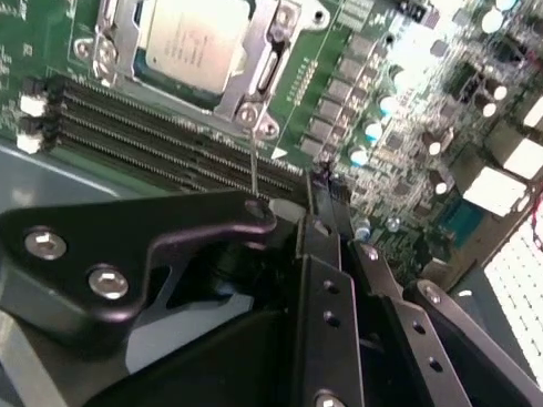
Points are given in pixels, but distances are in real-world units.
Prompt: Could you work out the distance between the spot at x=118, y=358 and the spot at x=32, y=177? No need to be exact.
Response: 0.19 meters

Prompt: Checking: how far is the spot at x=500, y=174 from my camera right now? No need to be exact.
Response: 0.19 meters

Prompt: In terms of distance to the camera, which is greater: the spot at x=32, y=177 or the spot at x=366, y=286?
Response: the spot at x=32, y=177

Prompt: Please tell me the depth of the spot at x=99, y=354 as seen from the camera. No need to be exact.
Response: 0.07 meters

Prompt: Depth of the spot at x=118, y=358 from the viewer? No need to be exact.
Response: 0.07 meters

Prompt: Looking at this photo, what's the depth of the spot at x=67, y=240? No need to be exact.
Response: 0.08 meters

